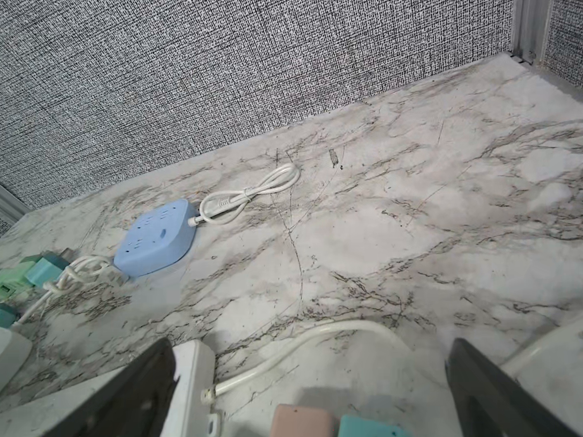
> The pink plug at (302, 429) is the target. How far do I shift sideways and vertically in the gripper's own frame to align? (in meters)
left: 0.009 m; down: 0.109 m
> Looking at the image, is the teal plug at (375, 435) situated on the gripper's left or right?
right
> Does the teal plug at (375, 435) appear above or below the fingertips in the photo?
below
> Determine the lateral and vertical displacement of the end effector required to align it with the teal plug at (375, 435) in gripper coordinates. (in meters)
right: 0.034 m; down: 0.096 m
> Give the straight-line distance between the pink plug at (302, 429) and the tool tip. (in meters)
0.114 m
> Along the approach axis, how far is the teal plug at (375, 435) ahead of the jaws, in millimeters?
24 mm
